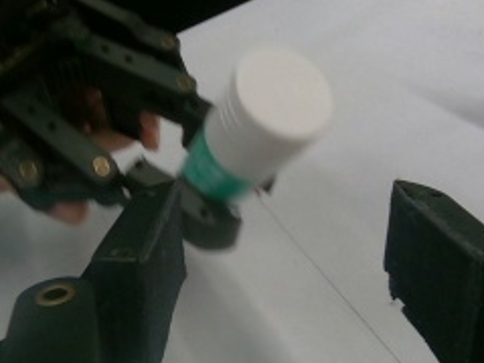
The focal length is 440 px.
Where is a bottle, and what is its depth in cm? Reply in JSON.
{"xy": [272, 114], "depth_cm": 10.4}
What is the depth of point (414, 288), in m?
0.088
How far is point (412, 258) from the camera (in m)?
0.089
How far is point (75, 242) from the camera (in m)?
0.292
